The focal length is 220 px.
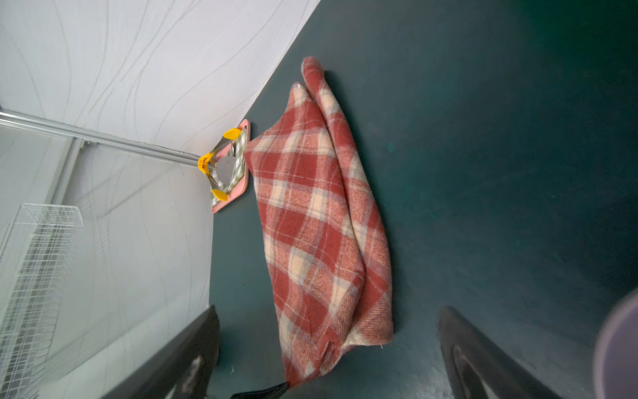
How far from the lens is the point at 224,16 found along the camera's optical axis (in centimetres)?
50.4

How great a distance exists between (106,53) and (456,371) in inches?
32.34

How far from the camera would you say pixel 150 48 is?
0.543 m

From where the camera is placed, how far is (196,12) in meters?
0.493

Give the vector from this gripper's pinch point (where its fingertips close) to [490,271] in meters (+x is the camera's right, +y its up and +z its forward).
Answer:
(0.139, -0.007, 0.088)

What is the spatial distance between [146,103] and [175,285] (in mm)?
535

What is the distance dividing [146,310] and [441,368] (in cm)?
79.2

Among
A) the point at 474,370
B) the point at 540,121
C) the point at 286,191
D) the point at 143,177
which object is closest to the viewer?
the point at 474,370

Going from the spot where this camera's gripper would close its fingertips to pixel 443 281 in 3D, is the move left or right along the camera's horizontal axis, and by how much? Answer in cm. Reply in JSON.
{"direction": "right", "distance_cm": 11.4}

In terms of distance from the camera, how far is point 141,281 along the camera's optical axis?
0.672 meters

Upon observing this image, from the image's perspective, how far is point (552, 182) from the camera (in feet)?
0.537

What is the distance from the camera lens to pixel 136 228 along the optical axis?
703 mm

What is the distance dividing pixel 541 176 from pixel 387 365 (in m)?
0.216

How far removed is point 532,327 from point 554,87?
0.168 meters

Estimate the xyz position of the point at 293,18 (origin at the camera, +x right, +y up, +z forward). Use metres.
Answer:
(-0.064, 0.385, 0.517)

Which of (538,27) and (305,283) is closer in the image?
(538,27)

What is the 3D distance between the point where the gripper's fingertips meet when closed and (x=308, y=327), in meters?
0.237

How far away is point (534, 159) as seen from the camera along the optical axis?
173 mm

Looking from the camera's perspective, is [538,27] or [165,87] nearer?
[538,27]

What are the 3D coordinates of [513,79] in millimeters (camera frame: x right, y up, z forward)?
(164, 93, 190)

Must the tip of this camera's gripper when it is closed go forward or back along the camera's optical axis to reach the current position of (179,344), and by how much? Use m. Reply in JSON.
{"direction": "back", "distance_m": 0.019}

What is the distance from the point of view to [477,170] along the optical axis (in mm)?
201

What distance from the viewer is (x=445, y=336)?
0.087 meters

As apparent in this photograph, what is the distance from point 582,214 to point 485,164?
0.067 meters

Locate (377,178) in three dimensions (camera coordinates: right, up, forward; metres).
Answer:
(0.071, 0.022, 0.282)

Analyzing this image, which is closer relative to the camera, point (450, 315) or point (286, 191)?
point (450, 315)

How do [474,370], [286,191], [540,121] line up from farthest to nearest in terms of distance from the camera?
[286,191] > [540,121] > [474,370]
